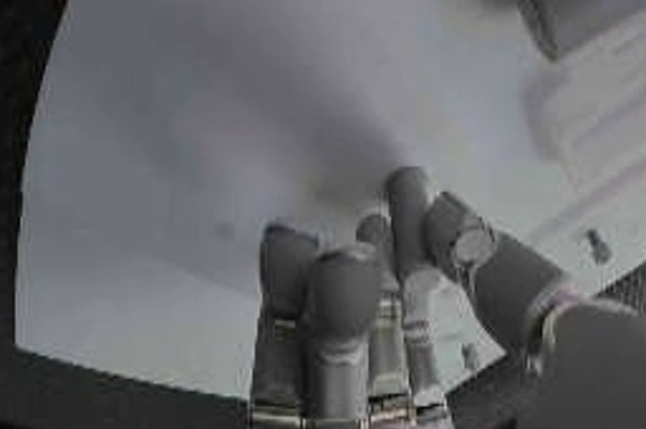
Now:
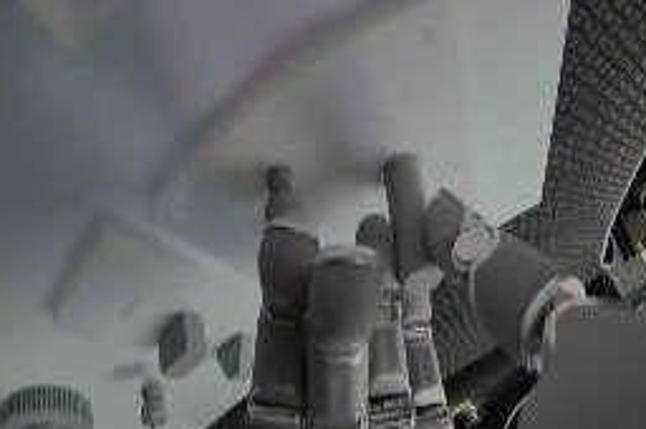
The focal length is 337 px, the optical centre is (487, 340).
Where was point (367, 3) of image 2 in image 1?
[645, 161]
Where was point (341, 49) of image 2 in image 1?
[632, 179]
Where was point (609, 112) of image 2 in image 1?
out of view
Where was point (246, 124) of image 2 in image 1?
[588, 209]
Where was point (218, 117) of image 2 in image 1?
[577, 205]
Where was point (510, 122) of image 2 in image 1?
out of view
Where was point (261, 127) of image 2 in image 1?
[593, 211]
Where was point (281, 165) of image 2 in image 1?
[592, 226]
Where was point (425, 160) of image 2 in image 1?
[644, 219]
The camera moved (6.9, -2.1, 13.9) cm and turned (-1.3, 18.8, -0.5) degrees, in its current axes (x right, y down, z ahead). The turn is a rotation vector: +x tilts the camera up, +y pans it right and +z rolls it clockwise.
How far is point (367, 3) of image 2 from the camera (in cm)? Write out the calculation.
Match in image 1: (645, 161)
Lens distortion: too large to triangulate
Depth by eye: about 7.2 cm
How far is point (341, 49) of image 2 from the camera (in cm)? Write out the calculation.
Match in image 1: (632, 179)
Lens distortion: too large to triangulate
Depth by eye: about 7.8 cm
